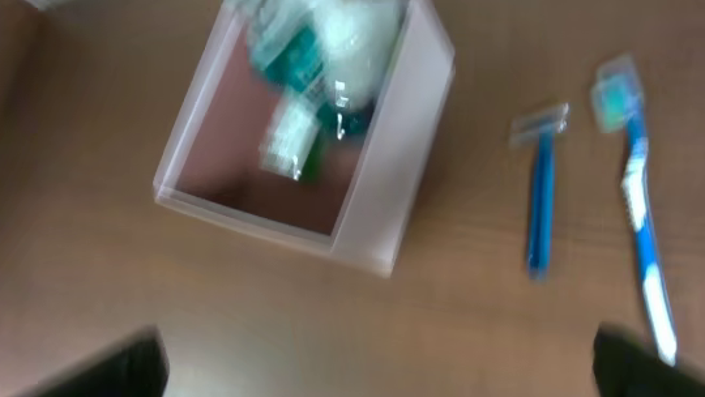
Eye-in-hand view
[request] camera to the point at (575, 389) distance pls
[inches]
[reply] 10.3 in
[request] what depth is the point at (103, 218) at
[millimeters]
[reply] 570 mm
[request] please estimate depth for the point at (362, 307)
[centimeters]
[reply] 35.2 cm
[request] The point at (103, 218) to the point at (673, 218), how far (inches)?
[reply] 24.3 in
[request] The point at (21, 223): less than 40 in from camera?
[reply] Yes
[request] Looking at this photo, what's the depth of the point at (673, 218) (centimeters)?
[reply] 26.5 cm
